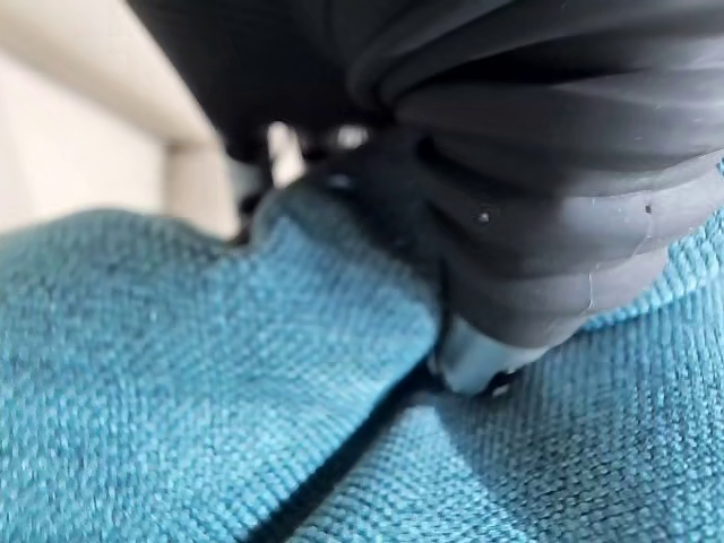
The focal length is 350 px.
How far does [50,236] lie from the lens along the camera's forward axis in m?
0.066

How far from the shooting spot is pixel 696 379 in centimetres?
6.9

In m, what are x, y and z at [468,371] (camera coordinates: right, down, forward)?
(0.021, 0.017, 0.077)

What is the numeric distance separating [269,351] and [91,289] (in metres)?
0.034

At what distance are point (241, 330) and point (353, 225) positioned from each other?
0.101ft

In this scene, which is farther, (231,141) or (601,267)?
(231,141)

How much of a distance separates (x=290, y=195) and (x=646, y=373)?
0.081 meters

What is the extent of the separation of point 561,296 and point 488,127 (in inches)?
1.27

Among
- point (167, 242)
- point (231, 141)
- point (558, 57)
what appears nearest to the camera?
point (558, 57)

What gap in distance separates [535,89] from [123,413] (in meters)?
0.084

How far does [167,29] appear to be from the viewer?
0.233 ft

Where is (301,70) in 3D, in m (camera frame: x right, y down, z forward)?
(-0.015, -0.048, 0.077)

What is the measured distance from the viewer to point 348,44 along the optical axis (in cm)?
6.1

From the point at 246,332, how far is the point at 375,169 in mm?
44

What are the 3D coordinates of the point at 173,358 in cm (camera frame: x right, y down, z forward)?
(-3.6, 1.2, 6.6)

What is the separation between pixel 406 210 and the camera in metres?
0.077

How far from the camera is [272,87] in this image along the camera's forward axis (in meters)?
0.083

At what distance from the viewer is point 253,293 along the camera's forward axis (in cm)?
6.8

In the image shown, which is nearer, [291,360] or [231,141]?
[291,360]

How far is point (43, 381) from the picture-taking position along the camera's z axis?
0.060 m

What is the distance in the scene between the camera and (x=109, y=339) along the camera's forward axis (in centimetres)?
6.5

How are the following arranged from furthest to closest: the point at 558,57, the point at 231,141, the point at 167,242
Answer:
1. the point at 231,141
2. the point at 167,242
3. the point at 558,57

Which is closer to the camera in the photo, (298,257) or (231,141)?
(298,257)
